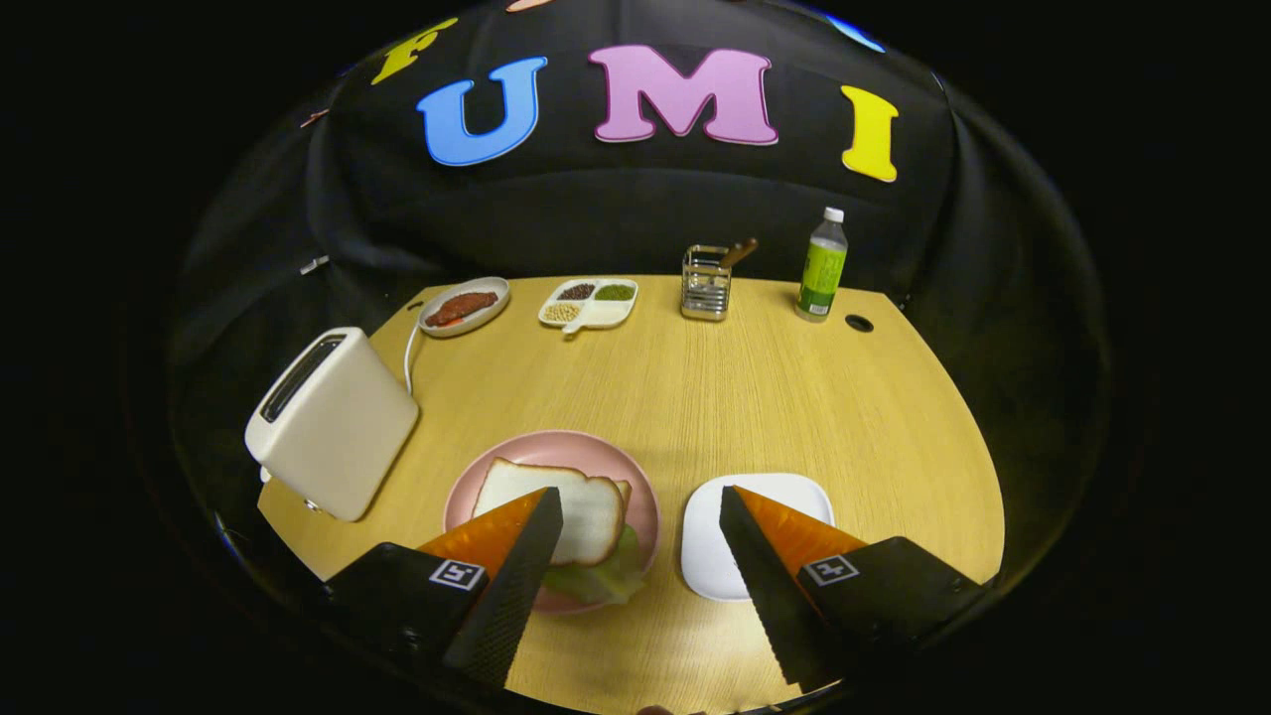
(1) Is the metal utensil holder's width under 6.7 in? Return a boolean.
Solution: True
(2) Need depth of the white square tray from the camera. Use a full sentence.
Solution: The distance between the lens and the white square tray is 10.6 in.
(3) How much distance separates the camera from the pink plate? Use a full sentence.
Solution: The distance between the camera and the pink plate comes out to 10.0 in.
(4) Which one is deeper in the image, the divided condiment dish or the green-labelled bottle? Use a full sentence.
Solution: Checking the green-labelled bottle against the divided condiment dish, the farther from the camera turns out to be the divided condiment dish.
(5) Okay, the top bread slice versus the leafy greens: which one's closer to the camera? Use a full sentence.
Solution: Between the top bread slice and the leafy greens, the one more in the foreground is the leafy greens.
